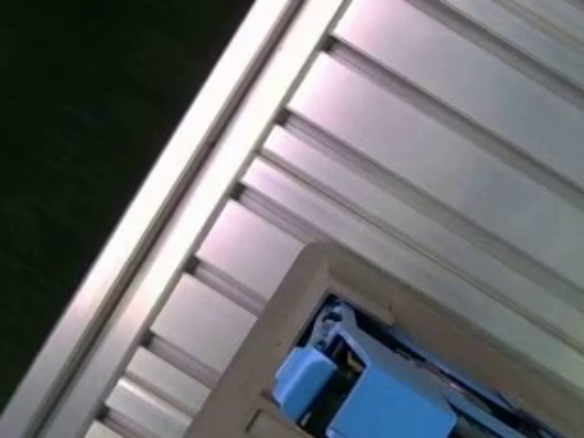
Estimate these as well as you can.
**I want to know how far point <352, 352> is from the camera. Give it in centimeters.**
about 20.0 cm

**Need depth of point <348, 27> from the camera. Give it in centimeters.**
about 34.2 cm

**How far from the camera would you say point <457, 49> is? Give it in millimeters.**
about 338 mm

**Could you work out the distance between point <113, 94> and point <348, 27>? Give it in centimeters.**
about 89.7 cm

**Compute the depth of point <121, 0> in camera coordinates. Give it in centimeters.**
about 118.3 cm

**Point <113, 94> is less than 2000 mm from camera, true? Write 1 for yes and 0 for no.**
1

